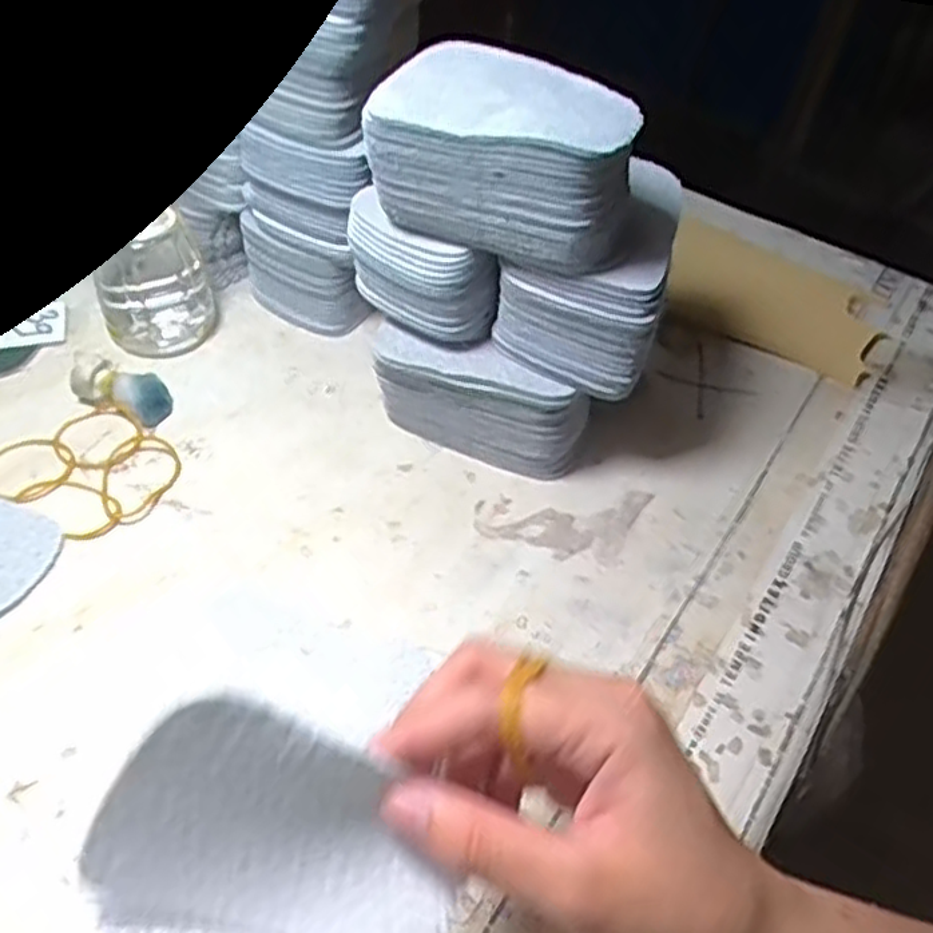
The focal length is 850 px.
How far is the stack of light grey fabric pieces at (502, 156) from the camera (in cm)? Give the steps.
Endpoints: (362, 109), (627, 193)
Real size ≈ 11.4 cm
Size in pixels = sqrt((627 - 362)^2 + (193 - 109)^2) = 278 px
Distance from the camera = focal length * real size / size in pixels = 850 * 11.4 / 278 = 34.9 cm
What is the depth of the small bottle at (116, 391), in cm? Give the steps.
Endpoints: (71, 370), (172, 410)
Real size ≈ 5.7 cm
Size in pixels = sqrt((172 - 71)^2 + (410 - 370)^2) = 109 px
Distance from the camera = focal length * real size / size in pixels = 850 * 5.7 / 109 = 44.4 cm
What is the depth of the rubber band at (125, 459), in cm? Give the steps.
Endpoints: (175, 447), (108, 529)
Real size ≈ 5.2 cm
Size in pixels = sqrt((175 - 108)^2 + (529 - 447)^2) = 106 px
Distance from the camera = focal length * real size / size in pixels = 850 * 5.2 / 106 = 41.7 cm
